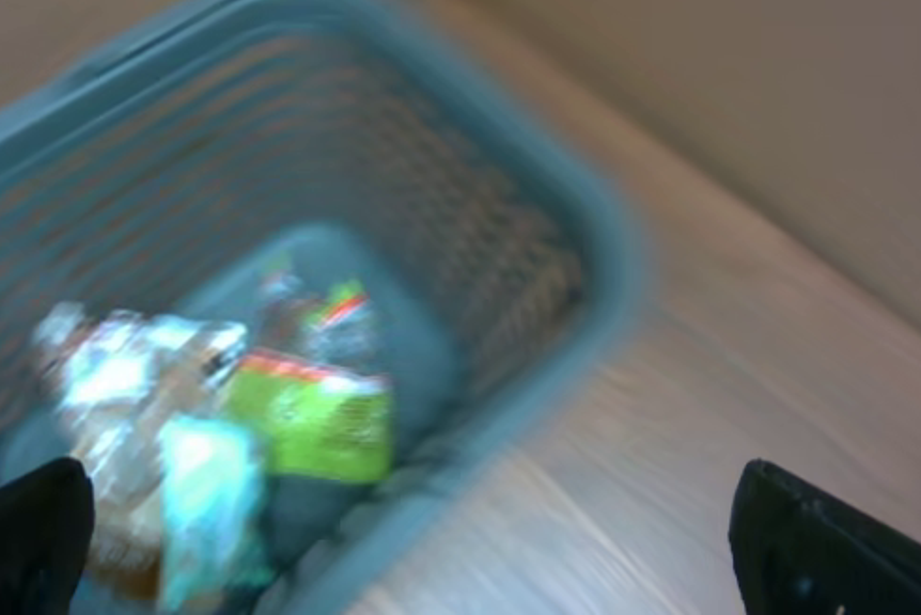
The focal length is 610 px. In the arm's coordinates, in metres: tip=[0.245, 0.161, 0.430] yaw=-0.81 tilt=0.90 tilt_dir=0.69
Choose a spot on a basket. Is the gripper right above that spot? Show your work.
Basket: pixel (277, 125)
Spot straight below the gripper: (358, 535)
Offset right in the picture ≈ -0.068 m
Offset up in the picture ≈ 0.274 m
Picture right, in the arm's axes = (cos(yaw), sin(yaw)) = (cos(-0.81), sin(-0.81)) = (0.689, -0.724)
Picture up, in the arm's axes = (-sin(yaw), cos(yaw)) = (0.724, 0.689)
Move = offset right × picture right + offset up × picture up = -0.068 × (0.689, -0.724) + 0.274 × (0.724, 0.689) = (0.152, 0.238) m
Target = tip + move = (0.245, 0.161) + (0.152, 0.238) = (0.397, 0.399) m
Distance to move = √(0.152² + 0.238²) = 0.282 m
Lined up (within 0.02 m)? 0.282 ≥ 0.02, so no
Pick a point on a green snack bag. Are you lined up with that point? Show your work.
Green snack bag: pixel (314, 407)
Spot straight below the gripper: (358, 535)
Offset right in the picture ≈ -0.032 m
Offset up in the picture ≈ 0.105 m
Picture right, in the arm's axes = (cos(yaw), sin(yaw)) = (cos(-0.81), sin(-0.81)) = (0.689, -0.724)
Picture up, in the arm's axes = (-sin(yaw), cos(yaw)) = (0.724, 0.689)
Move = offset right × picture right + offset up × picture up = -0.032 × (0.689, -0.724) + 0.105 × (0.724, 0.689) = (0.054, 0.096) m
Target = tip + move = (0.245, 0.161) + (0.054, 0.096) = (0.299, 0.257) m
Distance to move = √(0.054² + 0.096²) = 0.110 m
Lined up (within 0.02 m)? 0.110 ≥ 0.02, so no
